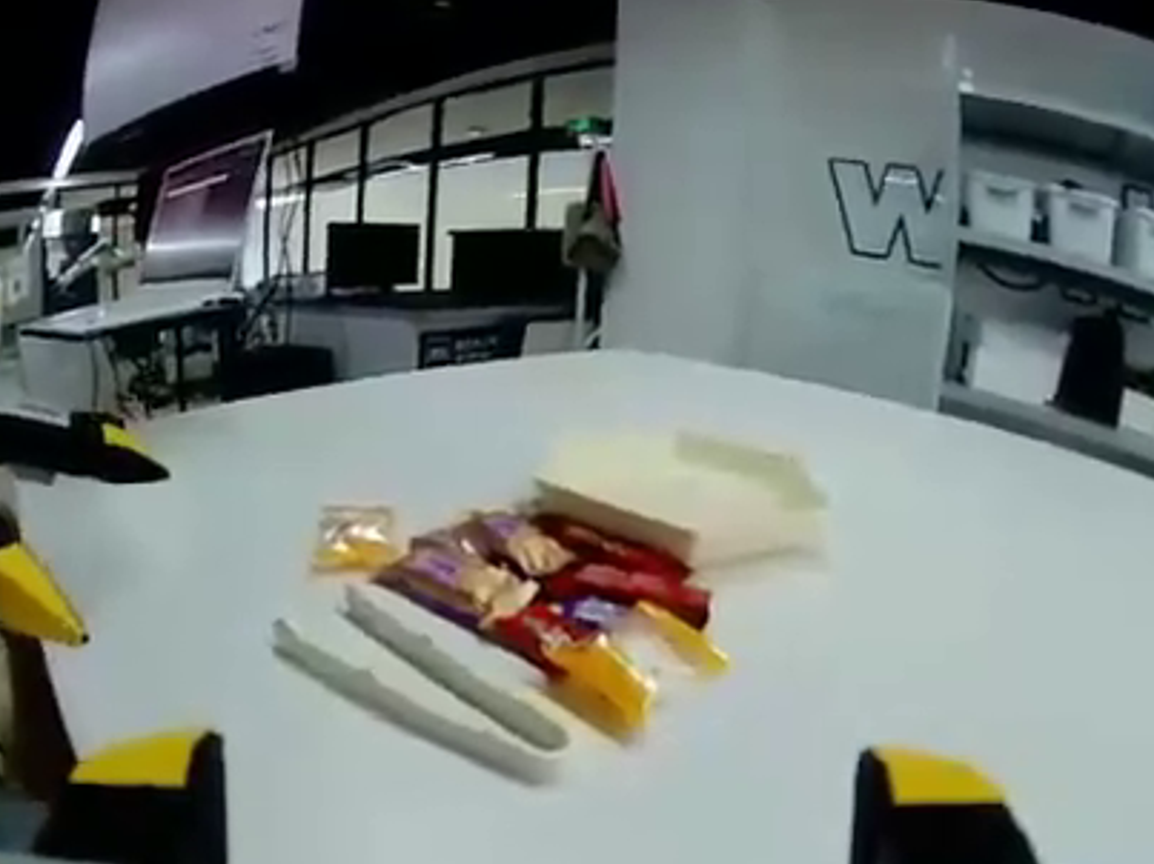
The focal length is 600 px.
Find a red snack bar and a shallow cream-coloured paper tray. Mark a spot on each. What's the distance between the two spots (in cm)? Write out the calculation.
Red snack bar: pixel (594, 582), depth ≈ 30.1 cm
Shallow cream-coloured paper tray: pixel (708, 499), depth ≈ 44.1 cm
Gap across the image ≈ 10.8 cm
Depth gap = 44.1 - 30.1 = 14.0 cm
Straight-line distance = √(gap across the image² + depth gap²) = √(10.8² + 14.0²) = 17.7 cm
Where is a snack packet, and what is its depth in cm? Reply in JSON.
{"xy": [359, 542], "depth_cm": 33.1}
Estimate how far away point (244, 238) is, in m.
0.71
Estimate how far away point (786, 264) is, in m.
2.48
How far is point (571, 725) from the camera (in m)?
0.22
